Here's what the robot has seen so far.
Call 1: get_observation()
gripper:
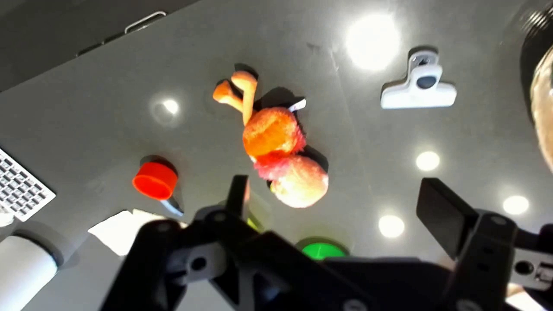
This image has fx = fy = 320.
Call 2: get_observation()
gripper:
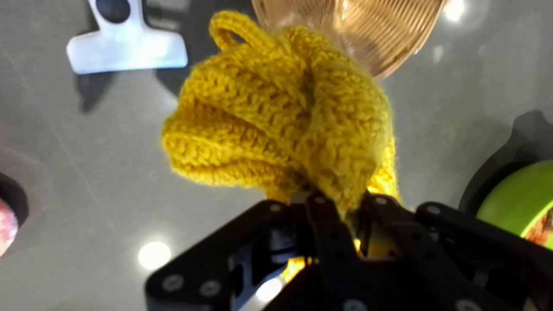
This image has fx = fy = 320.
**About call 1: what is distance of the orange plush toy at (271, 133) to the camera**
about 0.421 m

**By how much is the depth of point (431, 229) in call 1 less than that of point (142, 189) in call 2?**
0.159 m

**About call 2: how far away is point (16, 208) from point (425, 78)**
about 0.407 m

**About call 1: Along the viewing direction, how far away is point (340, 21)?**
about 0.383 m

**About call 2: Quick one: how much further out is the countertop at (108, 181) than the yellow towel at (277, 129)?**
about 0.154 m

